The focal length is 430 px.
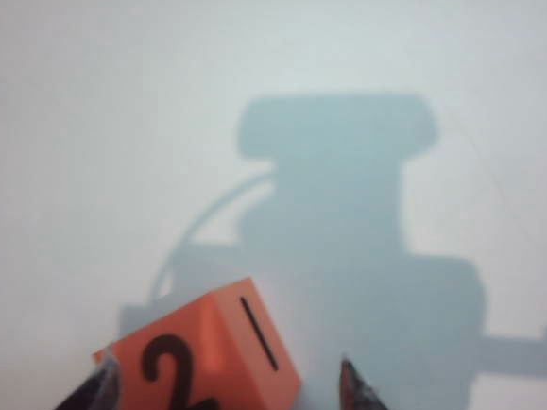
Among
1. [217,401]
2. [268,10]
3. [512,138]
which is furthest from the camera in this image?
[268,10]

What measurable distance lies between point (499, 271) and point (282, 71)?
0.412 ft

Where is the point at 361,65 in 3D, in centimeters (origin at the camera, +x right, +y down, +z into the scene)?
(3.9, -6.1, 18.9)

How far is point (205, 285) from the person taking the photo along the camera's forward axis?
0.200 meters

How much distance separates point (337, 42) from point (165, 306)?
145mm

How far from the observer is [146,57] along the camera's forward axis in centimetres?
21.2

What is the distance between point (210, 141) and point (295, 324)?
0.093 metres

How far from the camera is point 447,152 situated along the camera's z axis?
180mm

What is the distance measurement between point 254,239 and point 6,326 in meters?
0.140

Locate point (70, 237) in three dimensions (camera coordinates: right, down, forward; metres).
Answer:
(-0.102, 0.016, 0.216)

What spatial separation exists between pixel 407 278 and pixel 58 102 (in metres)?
0.191

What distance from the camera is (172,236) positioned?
205mm

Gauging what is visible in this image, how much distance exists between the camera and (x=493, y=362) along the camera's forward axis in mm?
174

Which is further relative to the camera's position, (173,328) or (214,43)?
(214,43)

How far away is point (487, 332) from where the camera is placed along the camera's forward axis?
0.174 metres

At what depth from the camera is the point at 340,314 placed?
0.187m

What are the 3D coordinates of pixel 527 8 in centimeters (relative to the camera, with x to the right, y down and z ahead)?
(10.4, -8.0, 17.6)

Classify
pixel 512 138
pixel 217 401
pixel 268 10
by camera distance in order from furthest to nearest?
pixel 268 10 > pixel 512 138 > pixel 217 401

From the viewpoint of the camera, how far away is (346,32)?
191 millimetres

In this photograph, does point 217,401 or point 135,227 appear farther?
point 135,227

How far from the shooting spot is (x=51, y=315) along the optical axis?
0.216 metres

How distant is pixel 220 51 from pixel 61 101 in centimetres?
8.8
